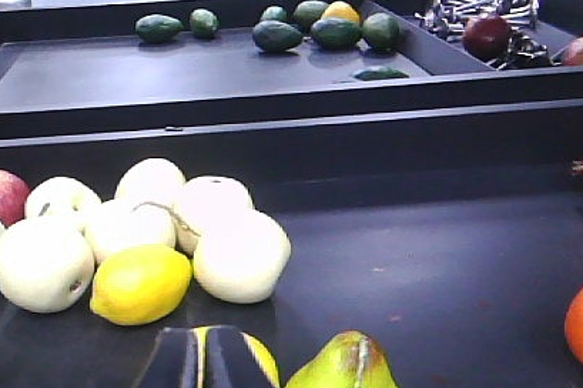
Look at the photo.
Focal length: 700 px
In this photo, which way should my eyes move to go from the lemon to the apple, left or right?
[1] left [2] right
[1]
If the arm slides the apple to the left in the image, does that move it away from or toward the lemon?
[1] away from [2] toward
[1]
